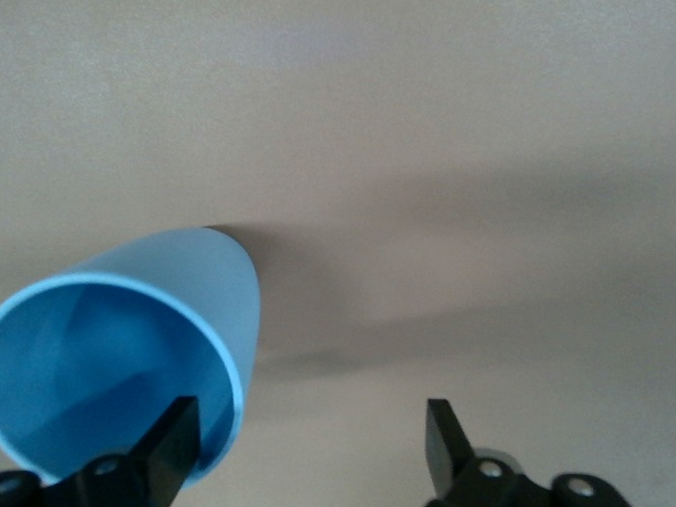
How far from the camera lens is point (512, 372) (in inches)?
9.70

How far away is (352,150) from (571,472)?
236 millimetres

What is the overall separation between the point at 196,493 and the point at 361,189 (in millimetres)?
215

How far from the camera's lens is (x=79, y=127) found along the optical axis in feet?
0.695

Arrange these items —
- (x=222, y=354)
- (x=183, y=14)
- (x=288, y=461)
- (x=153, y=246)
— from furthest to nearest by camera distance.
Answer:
(x=288, y=461) → (x=183, y=14) → (x=153, y=246) → (x=222, y=354)

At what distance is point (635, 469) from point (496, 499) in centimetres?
23.8

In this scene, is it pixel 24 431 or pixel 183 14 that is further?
pixel 183 14

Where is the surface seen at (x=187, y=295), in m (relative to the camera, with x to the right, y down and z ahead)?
(-0.045, 0.013, 0.131)

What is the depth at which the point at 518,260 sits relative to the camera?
0.747 ft

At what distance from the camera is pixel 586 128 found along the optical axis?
0.209 meters

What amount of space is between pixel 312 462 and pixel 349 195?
164 mm

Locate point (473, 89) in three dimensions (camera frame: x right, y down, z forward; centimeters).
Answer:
(6.4, -7.7, 20.4)

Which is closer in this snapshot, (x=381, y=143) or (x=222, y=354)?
(x=222, y=354)

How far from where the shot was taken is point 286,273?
231 mm

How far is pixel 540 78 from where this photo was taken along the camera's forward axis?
7.97 inches

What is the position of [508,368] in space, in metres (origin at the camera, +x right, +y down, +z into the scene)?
(0.097, 0.065, 0.246)

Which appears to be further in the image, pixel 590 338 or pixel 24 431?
pixel 590 338

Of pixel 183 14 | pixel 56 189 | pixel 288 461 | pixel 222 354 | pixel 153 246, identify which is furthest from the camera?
pixel 288 461

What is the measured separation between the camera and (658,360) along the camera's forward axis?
0.798ft

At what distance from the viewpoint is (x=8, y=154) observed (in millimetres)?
216

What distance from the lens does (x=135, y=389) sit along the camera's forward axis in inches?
7.26

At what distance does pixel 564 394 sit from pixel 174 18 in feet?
0.928

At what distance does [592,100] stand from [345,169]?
4.81 inches
